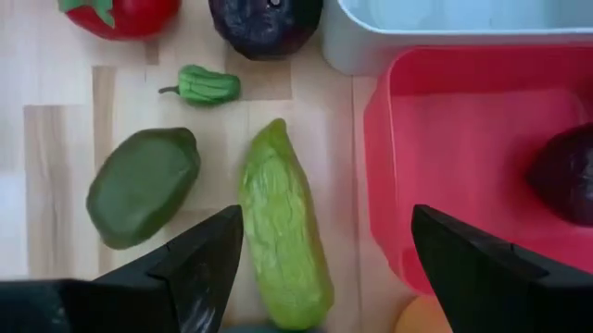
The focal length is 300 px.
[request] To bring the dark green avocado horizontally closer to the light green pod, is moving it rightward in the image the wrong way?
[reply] no
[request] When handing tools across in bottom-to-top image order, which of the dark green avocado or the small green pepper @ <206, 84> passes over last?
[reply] the small green pepper
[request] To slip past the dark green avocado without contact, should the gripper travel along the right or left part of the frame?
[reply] right
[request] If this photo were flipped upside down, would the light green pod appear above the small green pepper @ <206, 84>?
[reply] yes
